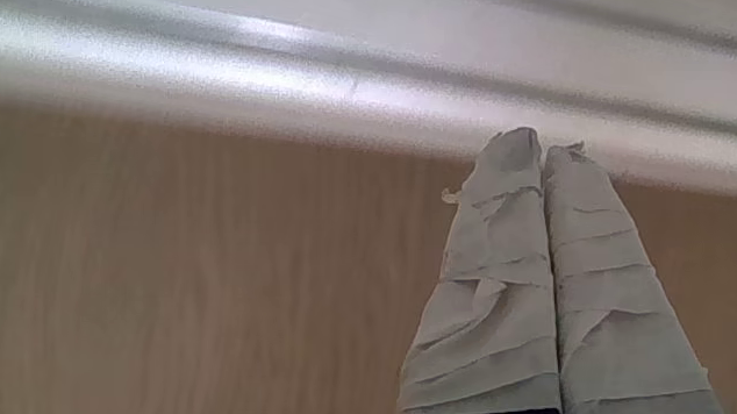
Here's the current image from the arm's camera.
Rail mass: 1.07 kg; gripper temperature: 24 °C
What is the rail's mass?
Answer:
1.07 kg
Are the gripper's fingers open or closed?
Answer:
Closed, or nearly so
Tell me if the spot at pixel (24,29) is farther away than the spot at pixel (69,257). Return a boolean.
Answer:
False
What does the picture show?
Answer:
Two gripper fingers wrapped in pale tape point toward a shiny silver-white rail beside a brown, wood-like surface.
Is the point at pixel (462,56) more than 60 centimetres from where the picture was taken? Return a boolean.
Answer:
False
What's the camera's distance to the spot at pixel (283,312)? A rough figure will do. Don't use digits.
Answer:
Forty centimetres.
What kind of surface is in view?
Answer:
A plain brown surface that looks like wood grain, bordered by a shiny pale rail.
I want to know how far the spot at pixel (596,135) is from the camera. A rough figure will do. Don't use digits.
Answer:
Thirty-five centimetres.
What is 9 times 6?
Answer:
Nine times six is 54.
